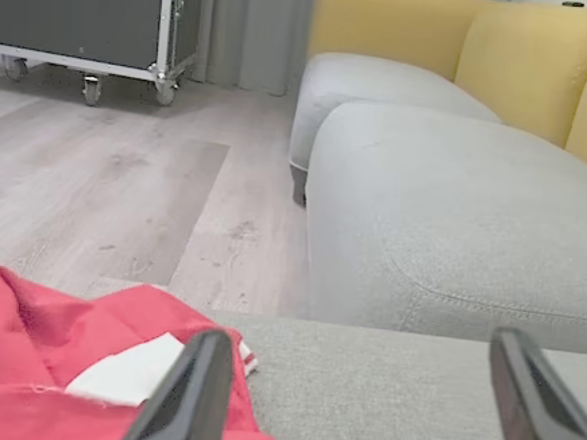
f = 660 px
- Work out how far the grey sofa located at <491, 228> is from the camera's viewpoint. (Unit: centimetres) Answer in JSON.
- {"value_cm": 72.4}
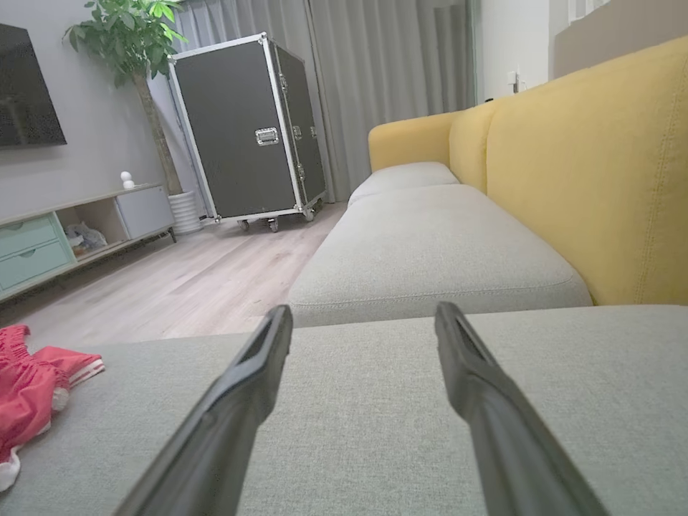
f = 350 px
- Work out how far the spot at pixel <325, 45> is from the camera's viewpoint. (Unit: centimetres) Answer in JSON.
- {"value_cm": 332.7}
